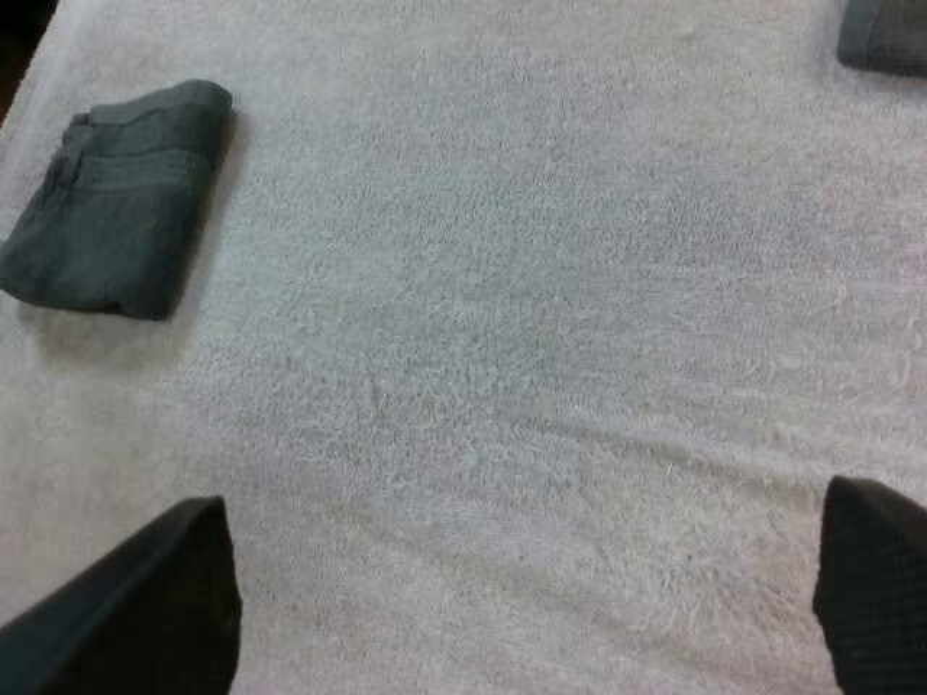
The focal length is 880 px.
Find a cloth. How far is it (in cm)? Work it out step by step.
Pixel: (102, 242)
Edges: (79, 309), (139, 99)
Apparent size = √((139 - 79)² + (309 - 99)²) = 218 px
True size ≈ 14.0 cm
Distance from the camera = focal length × true size / apparent size = 880 × 14.0 / 218 = 56.5 cm
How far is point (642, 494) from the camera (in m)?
0.382
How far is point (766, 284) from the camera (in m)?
0.384
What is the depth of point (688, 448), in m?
0.378
